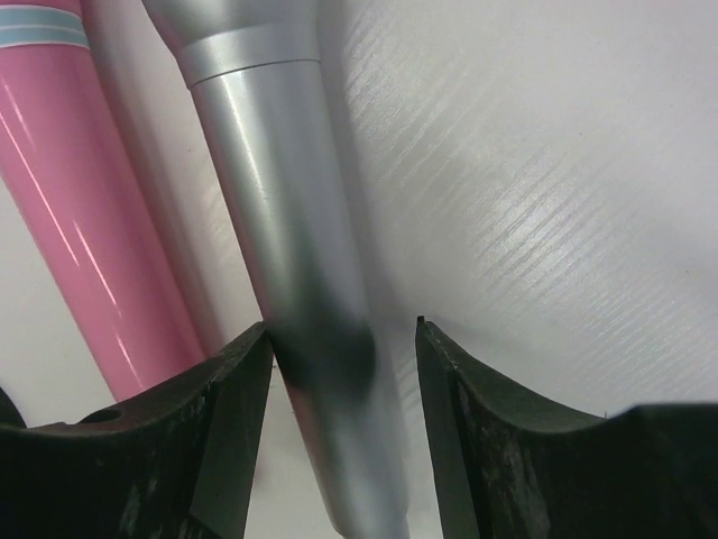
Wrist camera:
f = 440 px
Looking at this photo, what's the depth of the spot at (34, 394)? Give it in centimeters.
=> 18.7 centimeters
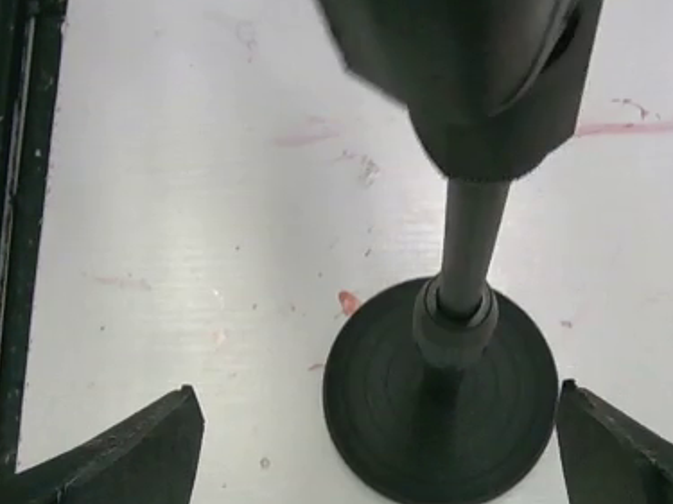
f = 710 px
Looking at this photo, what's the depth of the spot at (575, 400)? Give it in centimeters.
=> 13.2 centimeters
